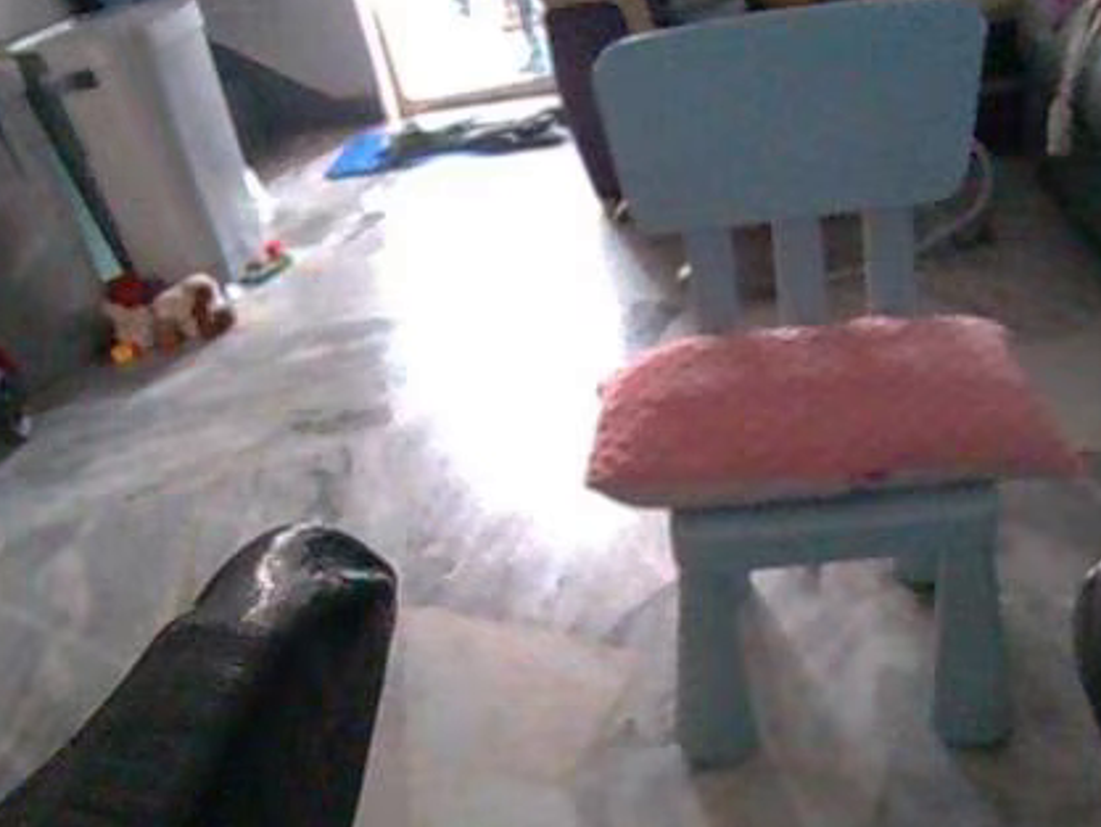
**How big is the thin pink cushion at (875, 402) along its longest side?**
38.3 centimetres

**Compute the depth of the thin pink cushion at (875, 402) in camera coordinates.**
94.2 centimetres

